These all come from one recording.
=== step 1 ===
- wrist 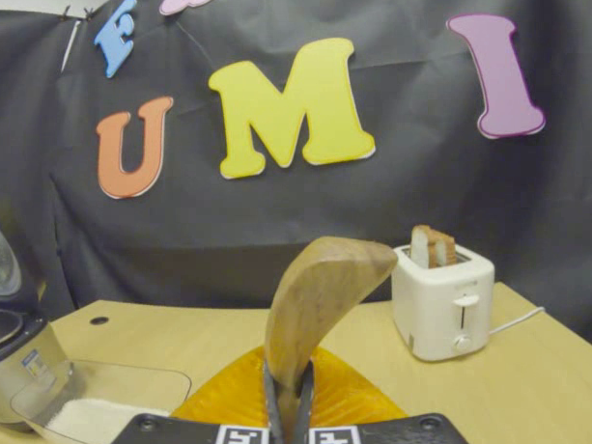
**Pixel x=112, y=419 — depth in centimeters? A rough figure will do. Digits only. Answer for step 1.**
27

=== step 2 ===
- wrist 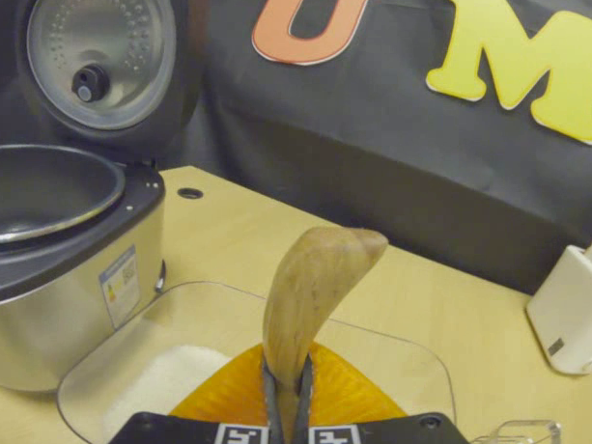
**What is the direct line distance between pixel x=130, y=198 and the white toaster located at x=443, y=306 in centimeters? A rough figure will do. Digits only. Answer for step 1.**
82

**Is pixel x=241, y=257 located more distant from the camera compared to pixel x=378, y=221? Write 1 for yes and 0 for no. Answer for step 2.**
0

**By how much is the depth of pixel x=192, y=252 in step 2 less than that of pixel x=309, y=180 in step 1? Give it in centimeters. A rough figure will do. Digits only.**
20

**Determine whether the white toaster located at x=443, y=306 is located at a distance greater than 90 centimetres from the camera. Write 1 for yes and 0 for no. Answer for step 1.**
0

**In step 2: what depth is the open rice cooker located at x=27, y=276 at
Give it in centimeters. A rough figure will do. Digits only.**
11

